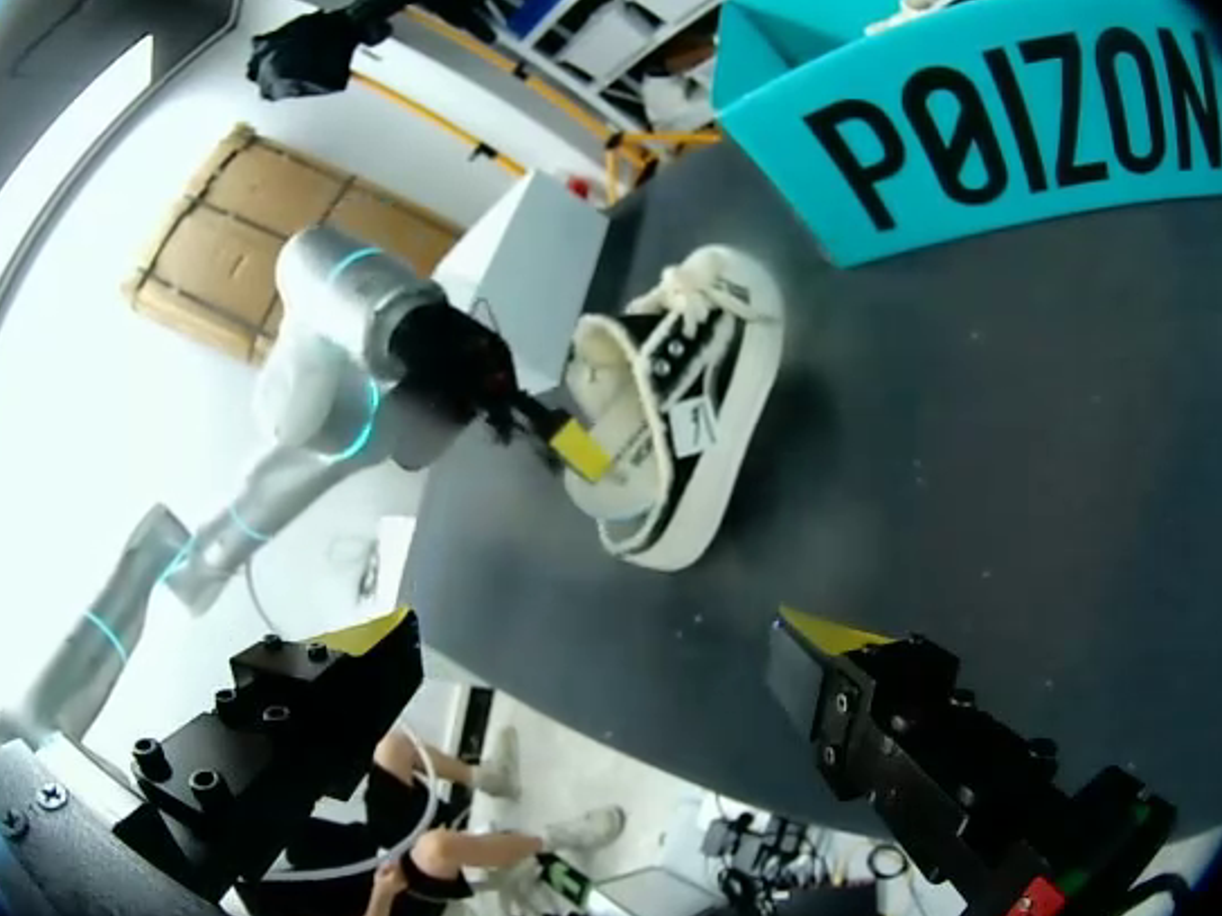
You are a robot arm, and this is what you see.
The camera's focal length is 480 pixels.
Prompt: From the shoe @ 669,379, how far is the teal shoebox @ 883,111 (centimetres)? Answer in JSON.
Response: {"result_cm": 21.2}

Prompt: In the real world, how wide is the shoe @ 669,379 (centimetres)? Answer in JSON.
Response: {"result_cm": 13.7}

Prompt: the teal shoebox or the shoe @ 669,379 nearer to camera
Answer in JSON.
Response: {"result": "teal shoebox"}

